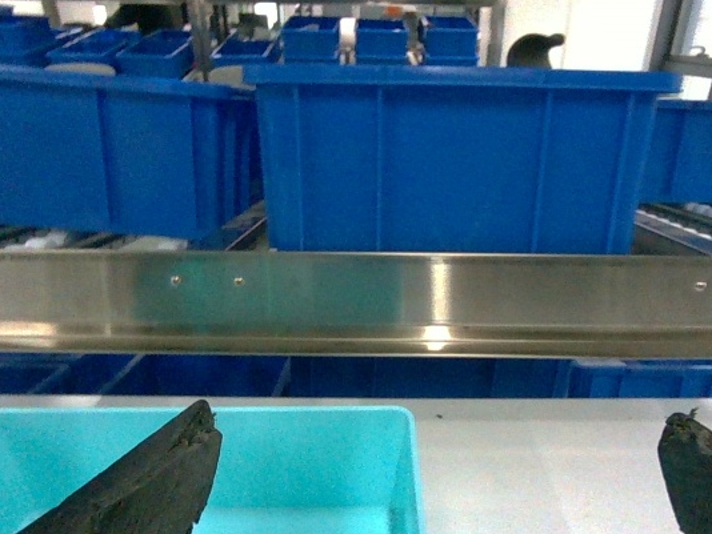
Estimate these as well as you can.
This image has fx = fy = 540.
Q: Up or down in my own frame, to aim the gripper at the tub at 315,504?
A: down
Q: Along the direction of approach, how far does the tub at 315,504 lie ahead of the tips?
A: approximately 21.1 cm
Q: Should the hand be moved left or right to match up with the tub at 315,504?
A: left
